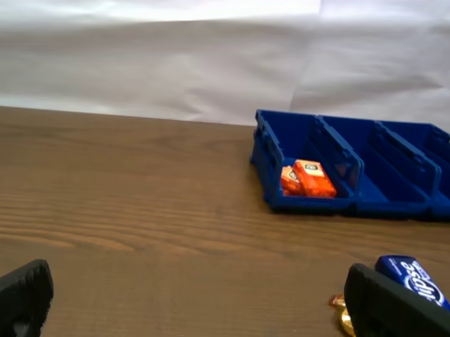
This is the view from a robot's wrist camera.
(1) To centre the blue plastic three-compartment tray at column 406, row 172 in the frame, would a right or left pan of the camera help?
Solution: Right.
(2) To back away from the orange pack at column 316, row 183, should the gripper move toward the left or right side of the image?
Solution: Left.
